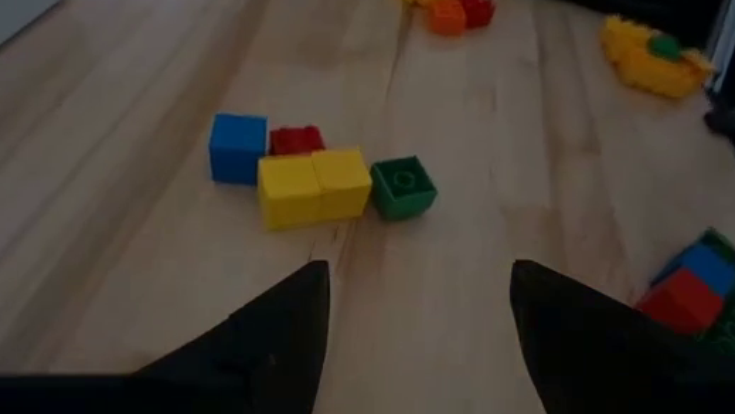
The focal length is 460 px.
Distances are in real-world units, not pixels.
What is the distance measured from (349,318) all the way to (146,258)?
0.361ft

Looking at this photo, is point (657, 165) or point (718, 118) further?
point (718, 118)

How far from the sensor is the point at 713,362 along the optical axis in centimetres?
5.9

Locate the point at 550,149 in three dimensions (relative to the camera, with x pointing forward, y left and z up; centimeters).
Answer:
(36.7, -14.9, 4.7)

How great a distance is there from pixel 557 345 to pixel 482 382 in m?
0.169

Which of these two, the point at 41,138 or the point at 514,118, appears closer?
the point at 41,138

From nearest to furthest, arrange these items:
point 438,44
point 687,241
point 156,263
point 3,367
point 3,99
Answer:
point 3,367, point 156,263, point 3,99, point 687,241, point 438,44

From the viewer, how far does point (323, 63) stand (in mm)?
376

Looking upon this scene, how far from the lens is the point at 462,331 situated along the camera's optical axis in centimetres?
25.1

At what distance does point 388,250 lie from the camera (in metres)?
0.275

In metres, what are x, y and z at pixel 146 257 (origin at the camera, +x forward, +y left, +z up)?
(0.242, 0.115, -0.026)

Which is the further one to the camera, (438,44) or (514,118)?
(438,44)

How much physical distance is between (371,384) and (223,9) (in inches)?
13.06

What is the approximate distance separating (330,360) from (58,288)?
136 millimetres

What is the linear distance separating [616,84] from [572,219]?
217mm

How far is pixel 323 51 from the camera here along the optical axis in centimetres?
38.5

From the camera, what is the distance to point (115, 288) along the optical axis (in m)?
0.229

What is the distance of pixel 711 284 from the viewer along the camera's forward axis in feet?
0.876

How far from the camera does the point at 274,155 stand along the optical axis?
0.282m

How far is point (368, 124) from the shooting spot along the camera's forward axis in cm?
34.1

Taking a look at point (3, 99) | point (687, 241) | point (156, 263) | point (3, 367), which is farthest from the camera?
point (687, 241)

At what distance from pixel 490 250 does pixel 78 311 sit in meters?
0.227

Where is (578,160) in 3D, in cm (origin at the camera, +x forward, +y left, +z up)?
(36.5, -17.1, 3.7)
